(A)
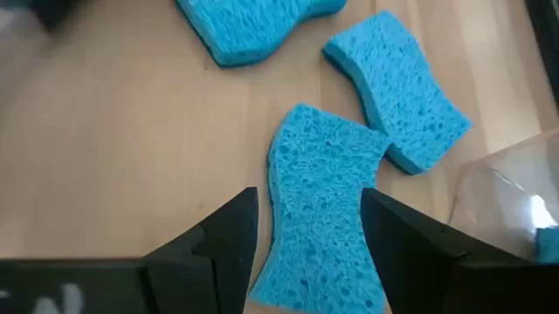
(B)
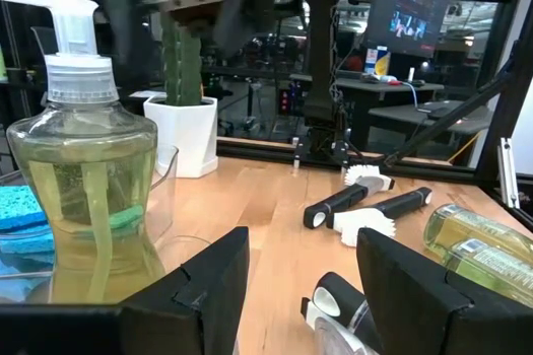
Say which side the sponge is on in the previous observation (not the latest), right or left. right
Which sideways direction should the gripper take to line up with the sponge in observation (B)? left
